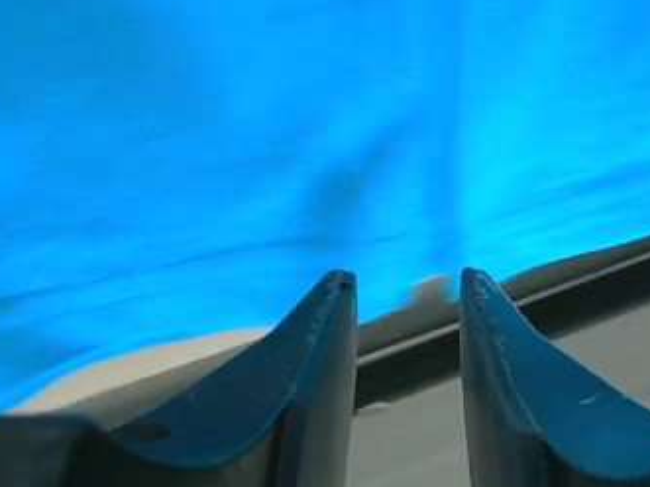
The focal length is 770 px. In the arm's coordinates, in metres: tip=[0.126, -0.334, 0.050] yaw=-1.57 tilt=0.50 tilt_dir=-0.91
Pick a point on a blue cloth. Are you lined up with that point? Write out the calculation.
Blue cloth: at (169, 20)
Where the gripper would land: (347, 200)
Offset right in the image ~ -0.032 m
Offset up in the image ~ 0.047 m
Image right, in the arm's axes = (cos(yaw), sin(yaw)) = (cos(-1.57), sin(-1.57)) = (0.001, -1.000)
Image up, in the arm's axes = (-sin(yaw), cos(yaw)) = (1.000, 0.001)
Move = offset right * image right + offset up * image up = -0.032 * (0.001, -1.000) + 0.047 * (1.000, 0.001) = (0.047, 0.032) m
Goal = tip + move = (0.126, -0.334) + (0.047, 0.032) = (0.173, -0.302) m
Length of the move = sqrt(0.047**2 + 0.032**2) = 0.057 m
Lined up (within 0.02 m)? 0.057 >= 0.02, so no
